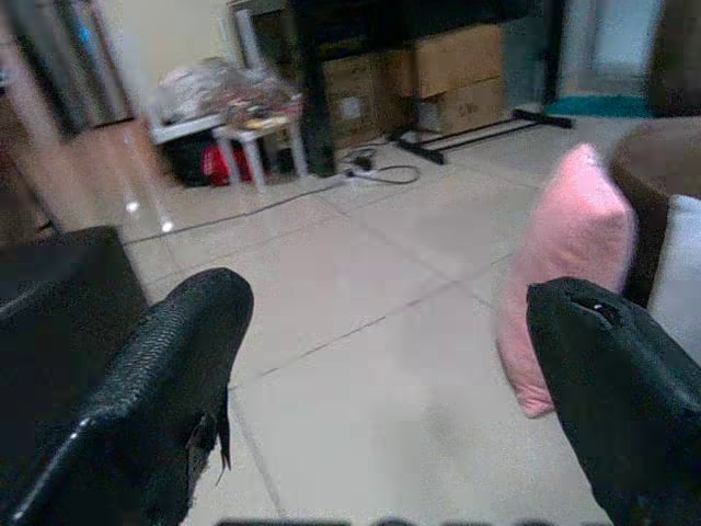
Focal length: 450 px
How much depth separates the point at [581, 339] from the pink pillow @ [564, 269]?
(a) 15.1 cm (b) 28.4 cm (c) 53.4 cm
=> c
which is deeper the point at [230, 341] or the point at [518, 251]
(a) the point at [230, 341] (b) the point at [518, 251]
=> b
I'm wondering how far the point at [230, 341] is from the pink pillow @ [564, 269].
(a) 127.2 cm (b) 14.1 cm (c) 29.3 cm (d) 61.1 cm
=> d
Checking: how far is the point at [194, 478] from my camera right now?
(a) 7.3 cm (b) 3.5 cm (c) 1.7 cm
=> a
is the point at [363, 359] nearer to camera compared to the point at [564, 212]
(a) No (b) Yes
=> a
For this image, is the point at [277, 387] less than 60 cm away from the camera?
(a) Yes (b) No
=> b
